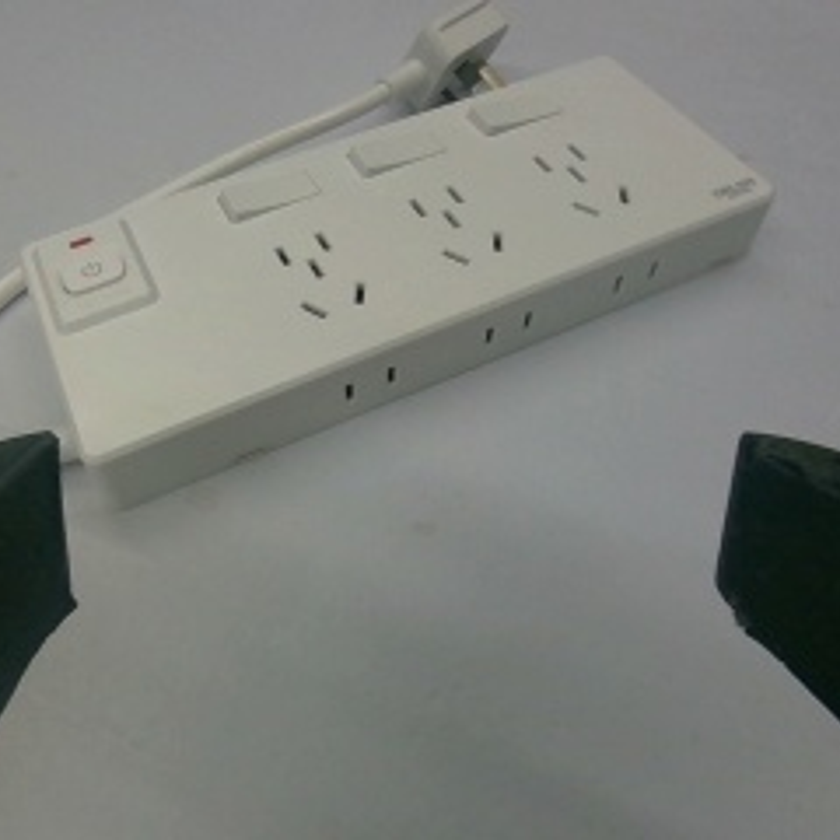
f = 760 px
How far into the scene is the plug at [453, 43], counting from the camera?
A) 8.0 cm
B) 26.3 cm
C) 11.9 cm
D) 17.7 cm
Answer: B
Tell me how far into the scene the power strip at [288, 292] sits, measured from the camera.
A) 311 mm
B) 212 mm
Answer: B
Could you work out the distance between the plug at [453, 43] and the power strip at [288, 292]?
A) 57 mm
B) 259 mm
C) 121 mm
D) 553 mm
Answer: C
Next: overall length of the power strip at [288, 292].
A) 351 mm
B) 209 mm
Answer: B
